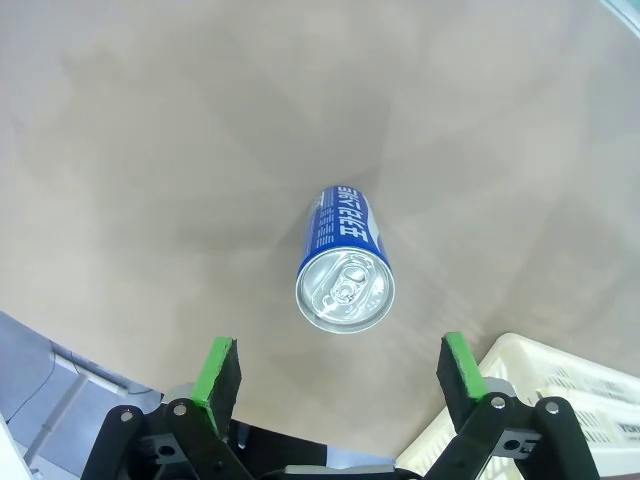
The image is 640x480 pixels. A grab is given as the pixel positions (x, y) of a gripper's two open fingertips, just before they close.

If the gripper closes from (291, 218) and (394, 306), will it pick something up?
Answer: Yes

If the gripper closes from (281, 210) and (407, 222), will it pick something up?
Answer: No

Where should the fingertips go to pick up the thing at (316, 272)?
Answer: [[283, 271], [405, 263]]

